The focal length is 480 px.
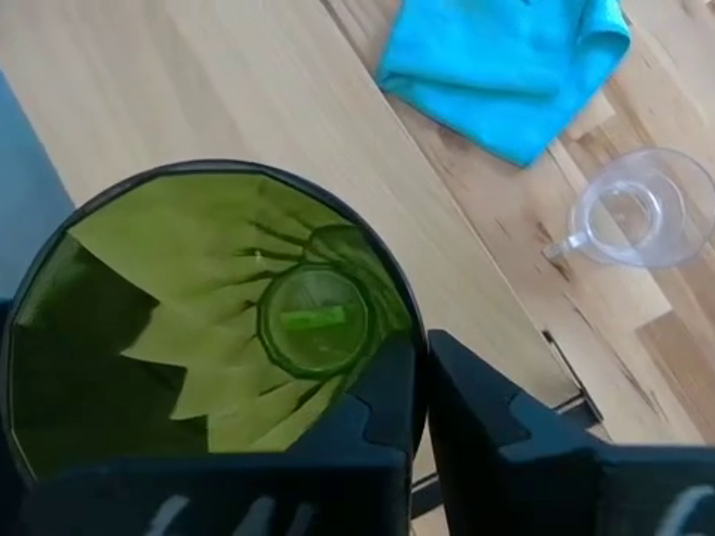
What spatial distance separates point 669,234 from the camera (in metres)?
0.347

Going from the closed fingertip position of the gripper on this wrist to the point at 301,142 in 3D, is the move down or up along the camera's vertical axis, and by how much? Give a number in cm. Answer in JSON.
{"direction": "up", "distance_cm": 8.9}

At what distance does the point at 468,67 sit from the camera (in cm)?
37.1

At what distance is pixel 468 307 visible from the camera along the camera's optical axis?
0.245 m

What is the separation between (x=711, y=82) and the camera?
33.7cm

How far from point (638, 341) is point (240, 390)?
1.076 feet

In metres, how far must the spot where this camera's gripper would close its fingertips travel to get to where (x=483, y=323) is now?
0.143

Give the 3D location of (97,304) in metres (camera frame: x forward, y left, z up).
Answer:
(0.125, 0.066, -0.009)

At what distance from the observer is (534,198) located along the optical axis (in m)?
0.373

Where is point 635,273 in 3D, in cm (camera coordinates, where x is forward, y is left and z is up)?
(35.4, -20.8, -0.4)

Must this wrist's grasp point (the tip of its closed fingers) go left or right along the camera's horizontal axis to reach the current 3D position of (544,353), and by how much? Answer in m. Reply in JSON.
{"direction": "right", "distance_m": 0.077}

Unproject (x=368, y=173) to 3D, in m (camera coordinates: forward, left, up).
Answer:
(0.260, -0.006, 0.050)

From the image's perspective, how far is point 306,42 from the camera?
26.9 centimetres

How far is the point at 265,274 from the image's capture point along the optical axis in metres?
0.136

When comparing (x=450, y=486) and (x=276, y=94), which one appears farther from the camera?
(x=276, y=94)

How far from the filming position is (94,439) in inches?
4.77

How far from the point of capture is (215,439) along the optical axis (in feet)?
0.430

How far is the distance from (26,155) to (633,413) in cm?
181.0

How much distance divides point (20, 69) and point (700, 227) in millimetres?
484

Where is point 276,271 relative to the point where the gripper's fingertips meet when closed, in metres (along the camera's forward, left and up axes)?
(0.027, 0.037, 0.018)

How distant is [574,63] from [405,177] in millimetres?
199

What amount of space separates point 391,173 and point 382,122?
1.08 inches

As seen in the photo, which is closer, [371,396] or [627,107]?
[371,396]

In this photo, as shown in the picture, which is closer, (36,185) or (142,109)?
(142,109)

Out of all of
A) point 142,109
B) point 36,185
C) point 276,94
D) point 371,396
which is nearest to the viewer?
point 371,396

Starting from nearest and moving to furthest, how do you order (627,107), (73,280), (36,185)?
(73,280) → (627,107) → (36,185)

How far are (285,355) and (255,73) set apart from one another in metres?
0.198
